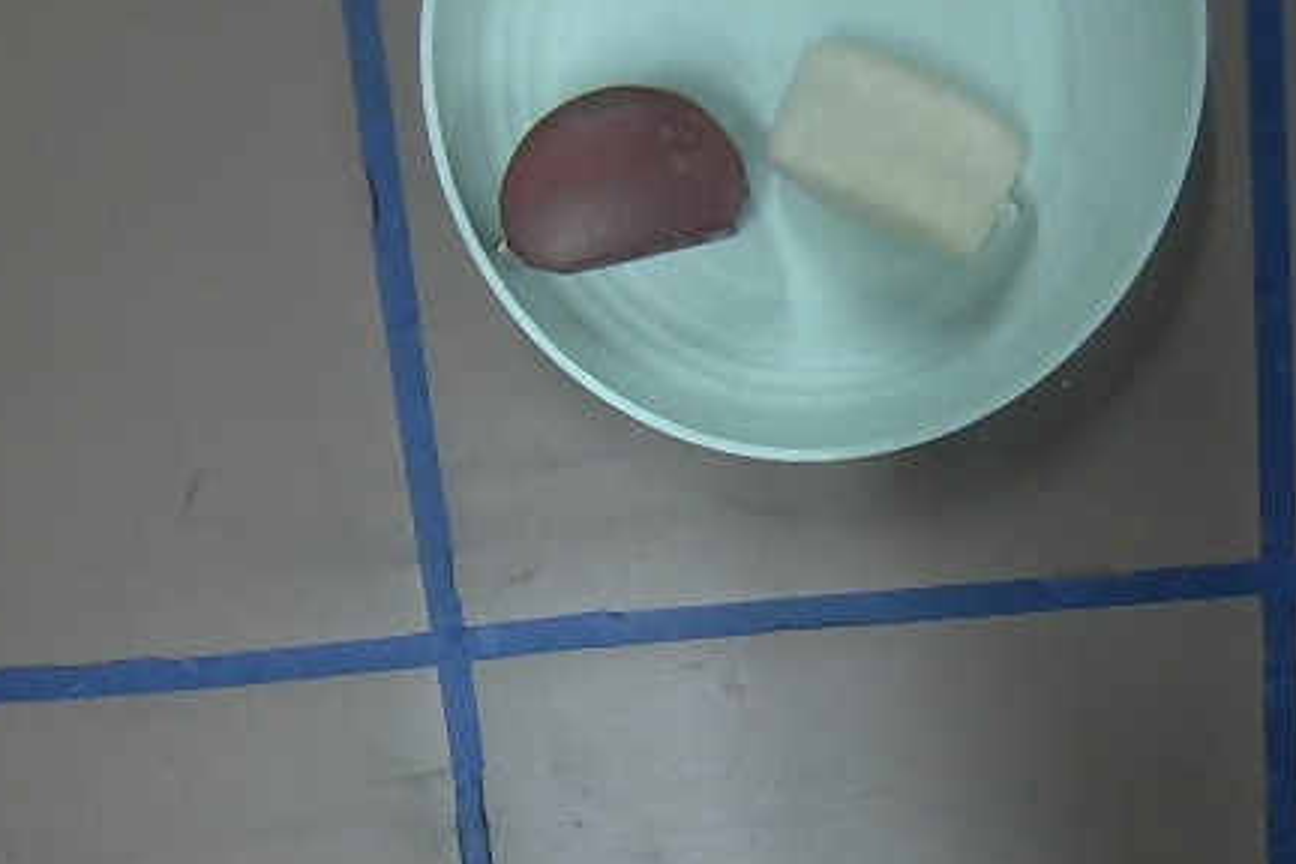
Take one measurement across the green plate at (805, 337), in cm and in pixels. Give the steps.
Physical size ≈ 18.9 cm
Edge pixels: (445, 189), (1177, 189)
Apparent size = 1177 − 445 = 732 px
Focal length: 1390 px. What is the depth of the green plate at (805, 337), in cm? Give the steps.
Depth = focal length × physical size / apparent size = 1390 × 18.9 / 732 = 35.9 cm
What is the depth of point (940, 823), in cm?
41.4
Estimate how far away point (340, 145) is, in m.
0.39
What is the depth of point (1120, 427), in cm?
38.9
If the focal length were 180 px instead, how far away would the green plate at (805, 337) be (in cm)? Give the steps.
Depth = focal length × physical size / apparent size = 180 × 18.9 / 732 = 4.6 cm
